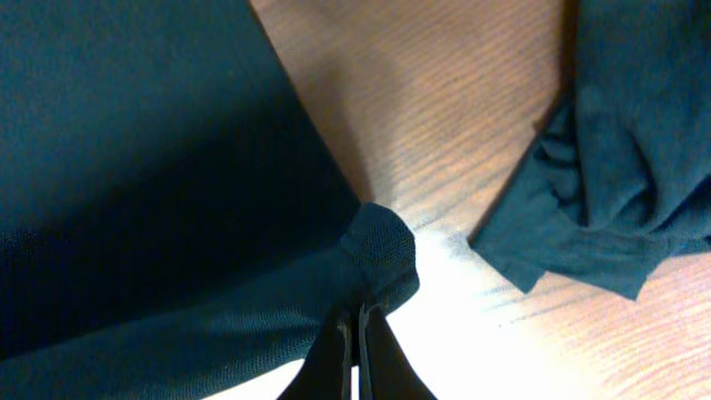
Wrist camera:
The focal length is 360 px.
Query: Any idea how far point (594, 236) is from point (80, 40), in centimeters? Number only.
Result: 33.6
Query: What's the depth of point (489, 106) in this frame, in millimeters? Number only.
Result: 223
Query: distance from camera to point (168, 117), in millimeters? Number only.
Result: 220
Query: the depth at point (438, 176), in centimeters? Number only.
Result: 23.4
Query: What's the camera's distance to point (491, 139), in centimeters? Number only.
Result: 22.9
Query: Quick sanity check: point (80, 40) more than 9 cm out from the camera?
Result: Yes.
